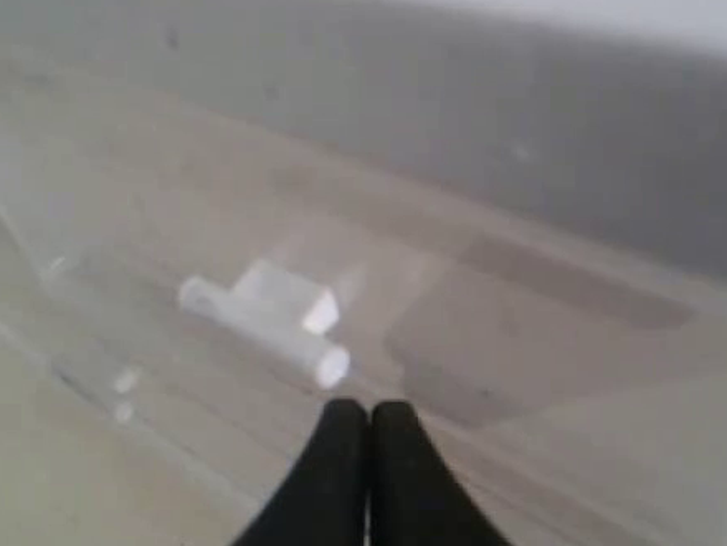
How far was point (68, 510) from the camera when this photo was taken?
1.068 ft

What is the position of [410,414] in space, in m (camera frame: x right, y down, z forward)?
(0.006, 0.019, 0.108)

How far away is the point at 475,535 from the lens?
8.2 centimetres

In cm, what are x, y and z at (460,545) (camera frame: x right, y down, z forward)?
(0.9, 2.6, 7.9)

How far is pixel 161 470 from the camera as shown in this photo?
33.0 cm

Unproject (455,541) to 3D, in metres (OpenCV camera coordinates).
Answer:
(0.009, 0.026, 0.080)

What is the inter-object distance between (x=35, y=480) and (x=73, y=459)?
0.62 inches

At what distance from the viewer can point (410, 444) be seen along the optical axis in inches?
3.97

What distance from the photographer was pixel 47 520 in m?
0.32

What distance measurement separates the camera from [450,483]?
0.09 m

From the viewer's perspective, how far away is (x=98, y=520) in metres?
0.32

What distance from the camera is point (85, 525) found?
32.0cm

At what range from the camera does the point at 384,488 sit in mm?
92
